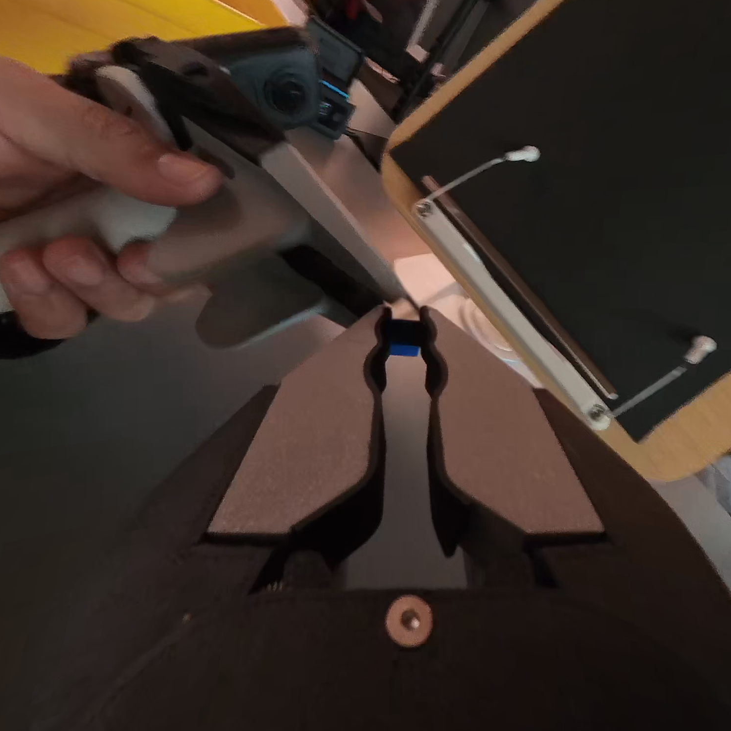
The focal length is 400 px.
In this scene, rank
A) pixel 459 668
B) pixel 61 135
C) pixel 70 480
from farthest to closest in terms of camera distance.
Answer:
pixel 70 480 > pixel 61 135 > pixel 459 668

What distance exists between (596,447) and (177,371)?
208mm

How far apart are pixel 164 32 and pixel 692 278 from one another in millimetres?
400

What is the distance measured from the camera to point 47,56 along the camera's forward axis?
268mm

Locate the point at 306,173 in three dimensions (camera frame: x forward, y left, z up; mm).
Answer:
(131, 18, 64)

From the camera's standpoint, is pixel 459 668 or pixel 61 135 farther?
pixel 61 135

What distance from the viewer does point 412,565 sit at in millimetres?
230

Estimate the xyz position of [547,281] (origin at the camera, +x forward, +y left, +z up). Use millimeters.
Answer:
(276, -137, 63)

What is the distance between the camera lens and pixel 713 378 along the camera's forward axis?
249 mm

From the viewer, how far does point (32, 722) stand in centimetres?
13.6

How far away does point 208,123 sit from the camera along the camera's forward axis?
137mm

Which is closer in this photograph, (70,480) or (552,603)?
(552,603)

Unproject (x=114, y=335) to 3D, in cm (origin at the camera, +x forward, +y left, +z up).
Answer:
(21.9, 12.5, 1.6)

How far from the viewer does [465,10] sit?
0.624 m

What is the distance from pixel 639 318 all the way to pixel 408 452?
18.9 centimetres

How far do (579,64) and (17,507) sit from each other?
412mm

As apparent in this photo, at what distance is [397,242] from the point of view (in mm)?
434

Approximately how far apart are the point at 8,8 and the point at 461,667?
0.374 m

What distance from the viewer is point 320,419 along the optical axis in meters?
0.088

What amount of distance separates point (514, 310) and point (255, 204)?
0.636 ft

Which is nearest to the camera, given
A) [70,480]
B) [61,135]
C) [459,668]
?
[459,668]

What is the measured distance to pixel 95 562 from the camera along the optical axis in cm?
16.6
